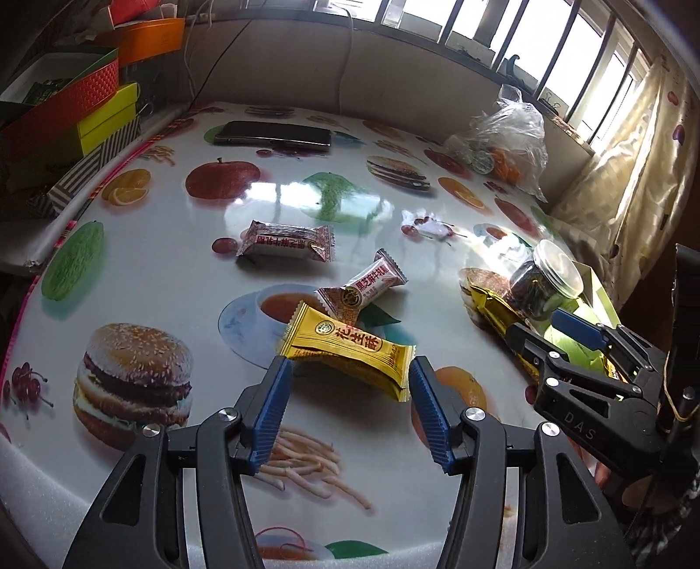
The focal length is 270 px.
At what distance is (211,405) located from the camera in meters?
0.128

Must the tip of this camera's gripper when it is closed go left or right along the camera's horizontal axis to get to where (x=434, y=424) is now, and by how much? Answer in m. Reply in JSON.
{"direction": "right", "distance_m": 0.029}

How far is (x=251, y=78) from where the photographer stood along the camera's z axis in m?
0.383

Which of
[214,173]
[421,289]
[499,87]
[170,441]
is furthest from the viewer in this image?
[499,87]

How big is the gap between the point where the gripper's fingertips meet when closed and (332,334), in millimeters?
26

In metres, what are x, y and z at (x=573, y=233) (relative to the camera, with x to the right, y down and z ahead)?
(0.621, -0.168, 0.534)

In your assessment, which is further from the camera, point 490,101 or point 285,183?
point 490,101

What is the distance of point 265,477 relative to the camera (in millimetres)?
114

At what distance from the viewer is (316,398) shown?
0.147 metres

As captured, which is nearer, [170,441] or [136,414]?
[170,441]

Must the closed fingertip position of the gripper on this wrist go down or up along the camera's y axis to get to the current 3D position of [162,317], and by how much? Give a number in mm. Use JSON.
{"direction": "up", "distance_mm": 20}

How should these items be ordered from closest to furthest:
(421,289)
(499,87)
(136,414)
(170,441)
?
(170,441) → (136,414) → (421,289) → (499,87)

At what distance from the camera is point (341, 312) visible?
0.568 ft

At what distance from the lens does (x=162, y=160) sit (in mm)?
244

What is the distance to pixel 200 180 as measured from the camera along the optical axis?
0.233 meters

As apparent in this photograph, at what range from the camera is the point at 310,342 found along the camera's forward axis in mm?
148

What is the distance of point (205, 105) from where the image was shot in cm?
37.7

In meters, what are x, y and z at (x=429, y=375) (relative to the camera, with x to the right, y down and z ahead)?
(0.031, 0.031, 0.097)

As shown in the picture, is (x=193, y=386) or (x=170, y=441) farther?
(x=193, y=386)

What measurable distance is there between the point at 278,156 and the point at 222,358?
9.97 inches

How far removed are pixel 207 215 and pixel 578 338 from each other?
1.086 ft

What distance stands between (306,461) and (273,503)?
31 millimetres

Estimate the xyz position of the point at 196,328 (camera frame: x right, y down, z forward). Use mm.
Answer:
(-96, 22, 151)

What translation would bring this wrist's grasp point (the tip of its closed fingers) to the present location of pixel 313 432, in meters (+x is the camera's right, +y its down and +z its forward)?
(-0.019, 0.042, 0.005)

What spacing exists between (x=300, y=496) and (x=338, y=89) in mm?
617

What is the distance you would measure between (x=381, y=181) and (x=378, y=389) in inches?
9.73

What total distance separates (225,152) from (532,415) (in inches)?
16.74
